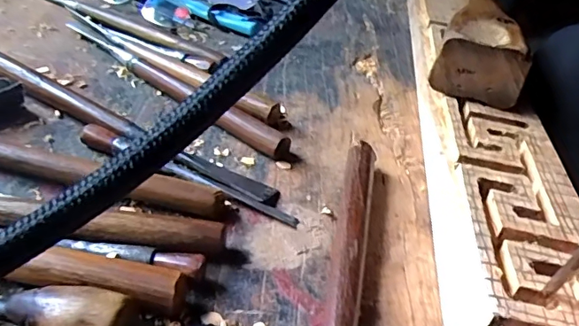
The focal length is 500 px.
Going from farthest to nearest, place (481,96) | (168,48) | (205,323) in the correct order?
(168,48)
(481,96)
(205,323)

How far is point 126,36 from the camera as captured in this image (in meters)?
0.445

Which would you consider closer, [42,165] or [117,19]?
[42,165]

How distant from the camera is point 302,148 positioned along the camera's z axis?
35.4 centimetres

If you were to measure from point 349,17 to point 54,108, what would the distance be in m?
0.366

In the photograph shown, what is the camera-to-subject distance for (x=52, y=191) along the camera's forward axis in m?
0.288

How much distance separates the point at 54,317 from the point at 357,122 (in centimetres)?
26.2

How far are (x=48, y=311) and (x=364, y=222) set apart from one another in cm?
16.1

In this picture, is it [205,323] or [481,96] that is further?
[481,96]

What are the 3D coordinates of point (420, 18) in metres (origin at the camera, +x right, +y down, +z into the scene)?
(0.144, -0.158, 0.542)

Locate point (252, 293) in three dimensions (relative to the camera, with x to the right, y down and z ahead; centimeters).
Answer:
(-1.8, 6.5, 24.7)

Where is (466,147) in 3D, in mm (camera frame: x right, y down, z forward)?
(115, -10, 324)

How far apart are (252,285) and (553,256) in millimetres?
152

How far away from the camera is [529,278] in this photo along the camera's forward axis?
0.775 ft

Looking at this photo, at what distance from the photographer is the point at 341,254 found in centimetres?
25.3

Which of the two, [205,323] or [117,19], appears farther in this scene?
[117,19]

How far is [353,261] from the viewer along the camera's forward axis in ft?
0.819

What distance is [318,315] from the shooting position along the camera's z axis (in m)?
0.241

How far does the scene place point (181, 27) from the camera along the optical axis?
0.494 meters

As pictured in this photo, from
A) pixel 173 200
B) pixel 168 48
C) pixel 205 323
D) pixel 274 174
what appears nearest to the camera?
pixel 205 323

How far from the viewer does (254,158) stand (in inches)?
13.28

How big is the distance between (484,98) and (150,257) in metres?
0.267

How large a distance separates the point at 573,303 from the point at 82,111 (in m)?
0.309
